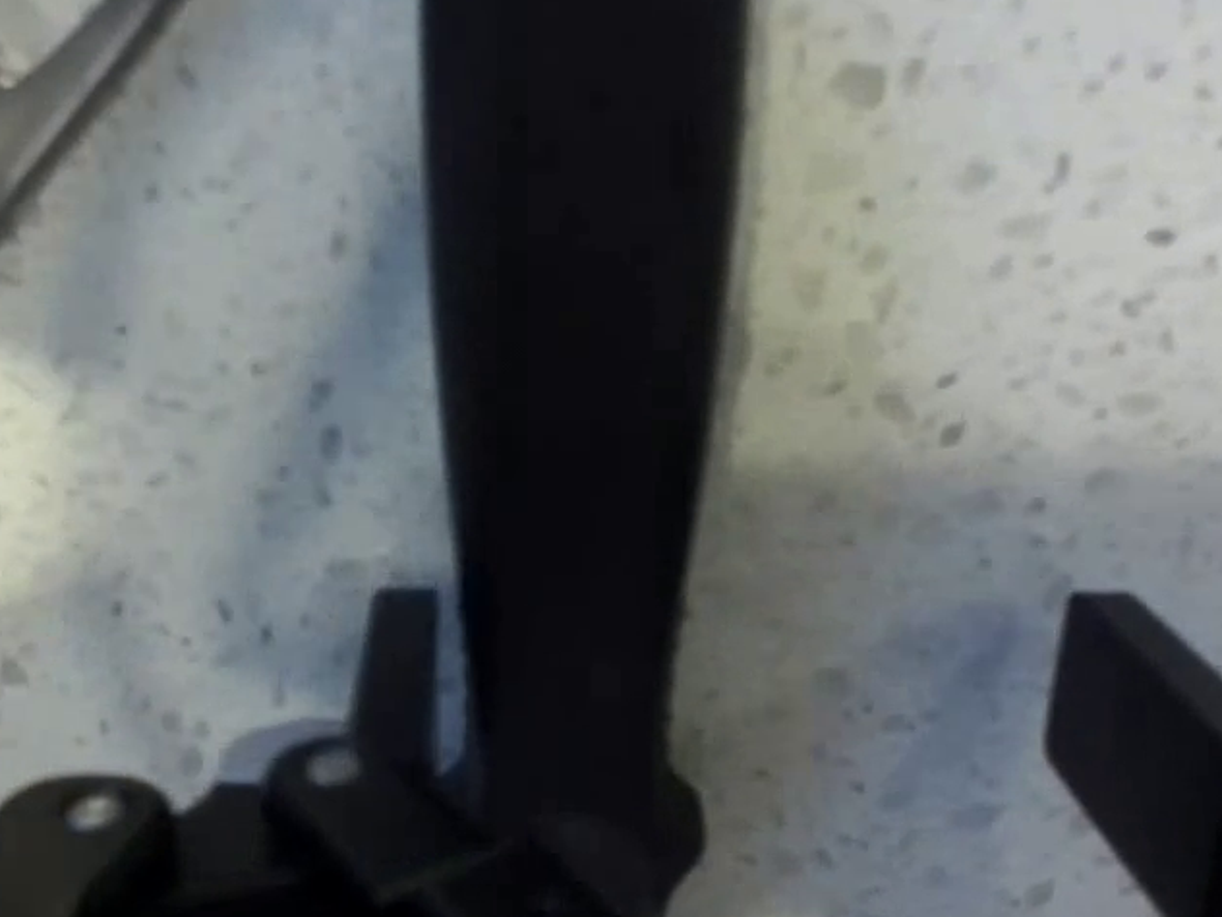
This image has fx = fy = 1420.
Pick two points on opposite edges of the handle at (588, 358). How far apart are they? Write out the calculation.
True size ~ 2.7 cm
Endpoints: (437, 358), (714, 358)
Size in the image = 714 - 437 = 277 px
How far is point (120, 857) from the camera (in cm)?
10.7
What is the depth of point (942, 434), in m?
0.159
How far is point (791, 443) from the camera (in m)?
0.160
